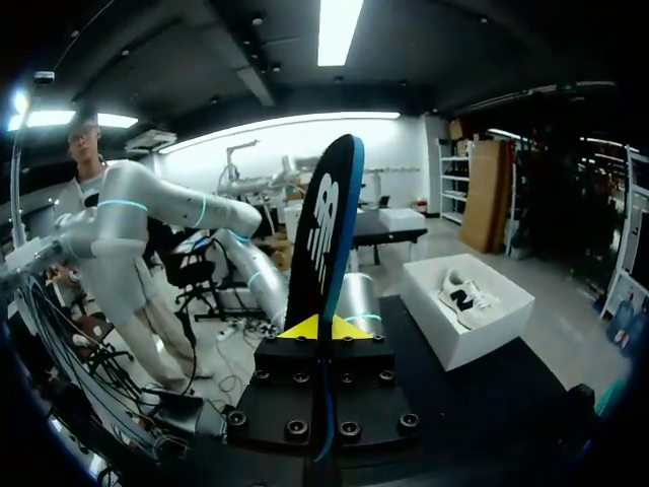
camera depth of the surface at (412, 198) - 4.58 m
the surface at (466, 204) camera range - 3.03 m
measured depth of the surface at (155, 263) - 3.27 m
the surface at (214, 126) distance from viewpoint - 4.07 m
